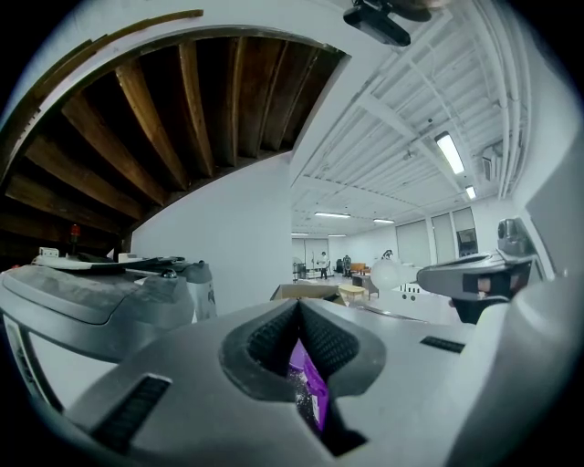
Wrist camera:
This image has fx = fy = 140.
Q1. Camera distance of the spot at pixel (379, 226)? Report lengths in cm.
A1. 473 cm

Q2. Camera distance of the spot at pixel (265, 130)? Report lengths in cm.
A2. 122 cm

Q3. Camera distance of the spot at pixel (241, 195)? Report lengths in cm.
A3. 138 cm

